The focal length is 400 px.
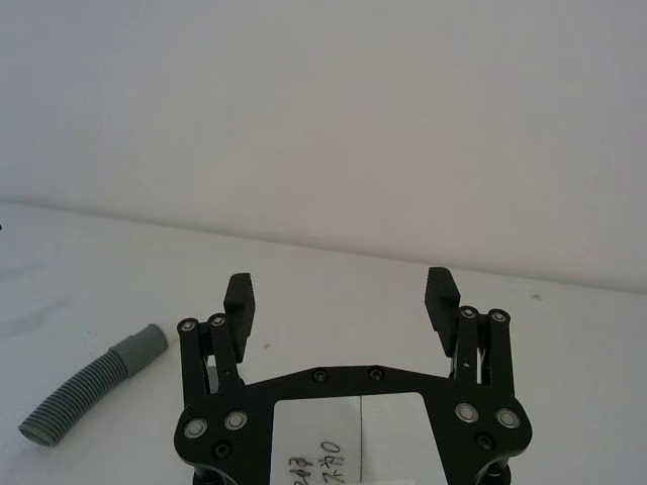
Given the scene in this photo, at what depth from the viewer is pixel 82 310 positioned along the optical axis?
39.0cm

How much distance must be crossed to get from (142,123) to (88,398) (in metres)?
0.330

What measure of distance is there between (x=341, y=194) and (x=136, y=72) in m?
0.270

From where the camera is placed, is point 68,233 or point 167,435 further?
point 68,233

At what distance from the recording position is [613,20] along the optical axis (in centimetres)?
33.3

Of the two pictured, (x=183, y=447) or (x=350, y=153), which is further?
(x=350, y=153)

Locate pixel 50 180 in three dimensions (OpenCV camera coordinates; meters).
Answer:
(-0.387, -0.089, 0.563)

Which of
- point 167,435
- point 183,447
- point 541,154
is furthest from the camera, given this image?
point 541,154

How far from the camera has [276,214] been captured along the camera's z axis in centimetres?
50.8

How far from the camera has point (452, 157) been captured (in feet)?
1.357

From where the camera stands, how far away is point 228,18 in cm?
39.4

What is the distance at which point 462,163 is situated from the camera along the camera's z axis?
0.415 meters

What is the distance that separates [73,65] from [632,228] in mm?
642

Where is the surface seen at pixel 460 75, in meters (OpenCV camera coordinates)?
(0.131, -0.157, 0.371)

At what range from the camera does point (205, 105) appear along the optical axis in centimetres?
44.8

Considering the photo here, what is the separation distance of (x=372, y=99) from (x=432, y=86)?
0.058 metres

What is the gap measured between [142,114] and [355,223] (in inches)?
11.33

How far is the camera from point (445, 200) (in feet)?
1.455

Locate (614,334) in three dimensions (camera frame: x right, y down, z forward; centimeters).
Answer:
(27.3, 8.6, 36.8)

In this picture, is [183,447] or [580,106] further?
[580,106]

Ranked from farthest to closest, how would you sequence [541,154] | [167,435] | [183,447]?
[541,154] > [167,435] > [183,447]

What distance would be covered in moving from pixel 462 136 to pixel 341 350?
9.55 inches

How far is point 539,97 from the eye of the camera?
0.366 metres
